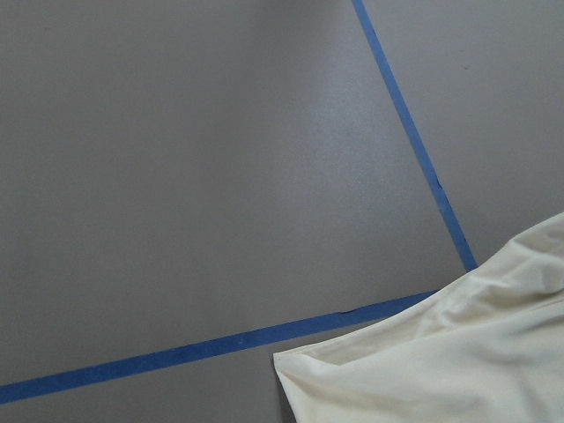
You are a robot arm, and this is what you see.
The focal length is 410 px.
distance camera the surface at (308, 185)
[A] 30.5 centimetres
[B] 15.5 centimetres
[A] 30.5 centimetres
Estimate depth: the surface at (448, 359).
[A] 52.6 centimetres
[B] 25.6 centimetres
[B] 25.6 centimetres
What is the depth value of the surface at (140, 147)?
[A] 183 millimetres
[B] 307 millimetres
[B] 307 millimetres
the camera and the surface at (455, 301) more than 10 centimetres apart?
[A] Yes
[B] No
[A] Yes
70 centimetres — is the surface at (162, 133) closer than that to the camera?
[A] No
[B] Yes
[B] Yes
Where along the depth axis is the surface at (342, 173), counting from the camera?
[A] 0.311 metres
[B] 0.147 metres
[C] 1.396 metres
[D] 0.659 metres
[A] 0.311 metres
